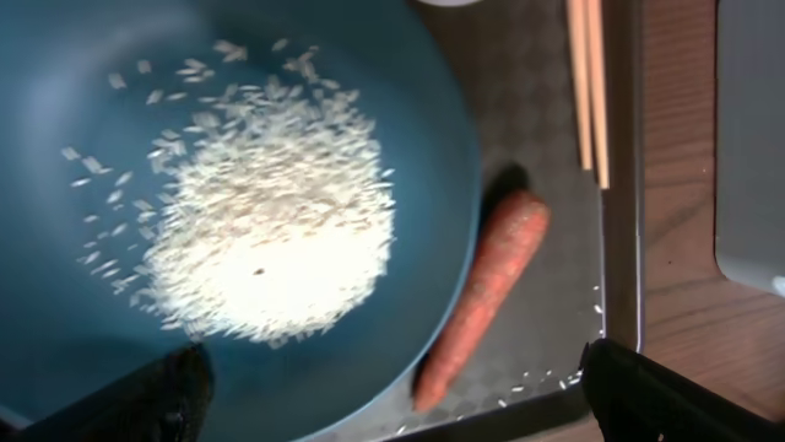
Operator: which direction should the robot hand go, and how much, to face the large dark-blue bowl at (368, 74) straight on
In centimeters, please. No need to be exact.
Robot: 1 centimeter left, then 5 centimeters up
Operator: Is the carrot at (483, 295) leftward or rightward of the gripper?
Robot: Right
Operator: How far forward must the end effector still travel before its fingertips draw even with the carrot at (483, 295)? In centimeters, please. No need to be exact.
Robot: Approximately 8 centimeters
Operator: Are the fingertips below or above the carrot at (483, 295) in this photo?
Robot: Below
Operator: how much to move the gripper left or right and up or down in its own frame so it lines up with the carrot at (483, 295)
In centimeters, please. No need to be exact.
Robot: 4 centimeters right, 4 centimeters down
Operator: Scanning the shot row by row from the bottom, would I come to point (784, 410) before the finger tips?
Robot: Yes
